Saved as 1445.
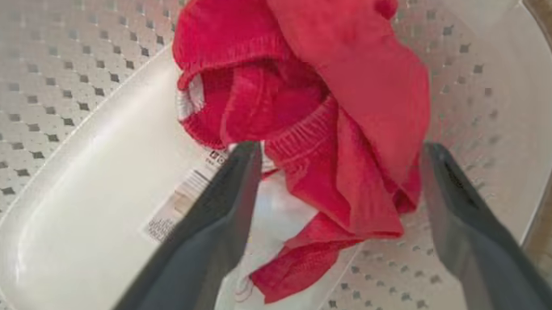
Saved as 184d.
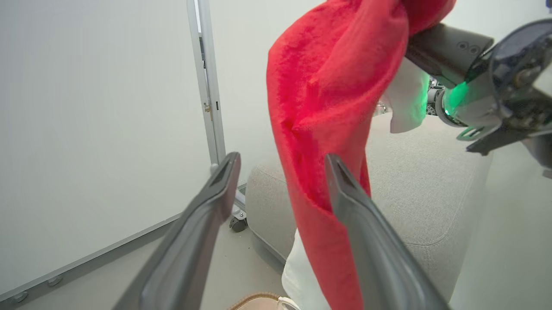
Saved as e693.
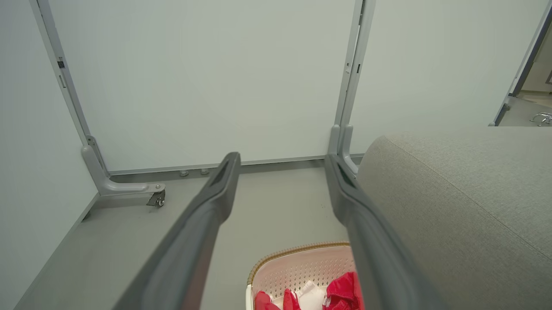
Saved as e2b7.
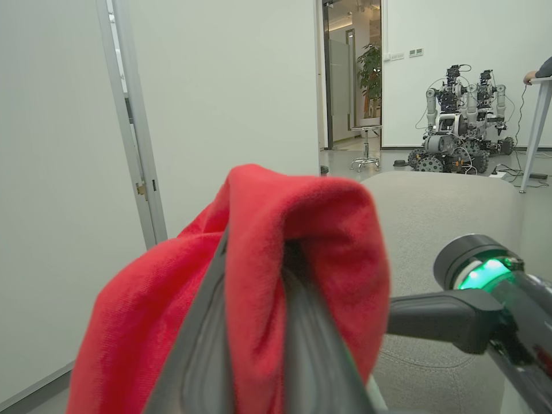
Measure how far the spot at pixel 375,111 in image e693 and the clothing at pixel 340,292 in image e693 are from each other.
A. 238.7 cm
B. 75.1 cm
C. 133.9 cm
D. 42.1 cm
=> B.
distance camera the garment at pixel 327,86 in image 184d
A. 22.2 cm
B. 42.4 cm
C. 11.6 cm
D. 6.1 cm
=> C.
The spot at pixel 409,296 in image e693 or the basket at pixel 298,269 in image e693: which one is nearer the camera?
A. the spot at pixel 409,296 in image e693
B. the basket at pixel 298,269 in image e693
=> A.
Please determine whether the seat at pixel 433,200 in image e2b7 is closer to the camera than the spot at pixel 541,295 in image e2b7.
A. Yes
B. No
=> B.
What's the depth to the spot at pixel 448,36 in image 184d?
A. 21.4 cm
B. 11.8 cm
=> B.
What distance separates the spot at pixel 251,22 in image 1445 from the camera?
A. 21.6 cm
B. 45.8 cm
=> A.
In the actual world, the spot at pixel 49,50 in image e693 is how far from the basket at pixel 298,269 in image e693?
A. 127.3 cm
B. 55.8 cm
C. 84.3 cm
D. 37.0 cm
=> C.
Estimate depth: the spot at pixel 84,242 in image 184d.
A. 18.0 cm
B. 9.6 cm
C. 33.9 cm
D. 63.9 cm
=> D.
